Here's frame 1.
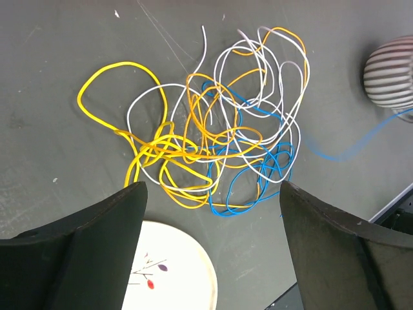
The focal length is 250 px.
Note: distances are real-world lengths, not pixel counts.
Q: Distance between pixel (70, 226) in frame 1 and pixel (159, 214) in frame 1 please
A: 19.0 cm
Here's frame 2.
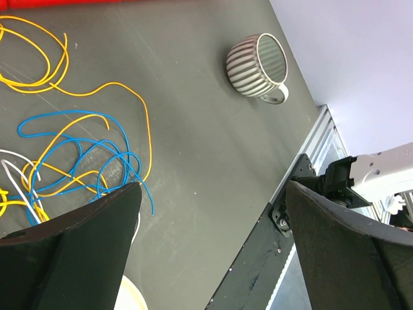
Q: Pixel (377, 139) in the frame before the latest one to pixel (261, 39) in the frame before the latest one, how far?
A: 27.6 cm
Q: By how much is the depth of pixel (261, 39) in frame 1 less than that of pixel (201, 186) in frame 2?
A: 8.1 cm
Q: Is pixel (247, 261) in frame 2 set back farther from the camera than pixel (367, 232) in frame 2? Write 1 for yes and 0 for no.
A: 1
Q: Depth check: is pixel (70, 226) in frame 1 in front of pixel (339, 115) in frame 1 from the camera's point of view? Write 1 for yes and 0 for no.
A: 1
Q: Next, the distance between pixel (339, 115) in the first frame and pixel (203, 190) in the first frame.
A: 24.8 cm
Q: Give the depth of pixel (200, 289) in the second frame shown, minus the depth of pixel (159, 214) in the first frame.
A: 8.9 cm
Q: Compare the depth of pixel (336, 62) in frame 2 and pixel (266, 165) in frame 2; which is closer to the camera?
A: pixel (266, 165) in frame 2
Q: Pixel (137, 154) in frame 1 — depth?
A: 24.8 cm
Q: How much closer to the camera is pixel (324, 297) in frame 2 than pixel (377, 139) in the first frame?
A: 32.5 cm
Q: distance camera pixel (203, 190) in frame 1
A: 26.5 cm
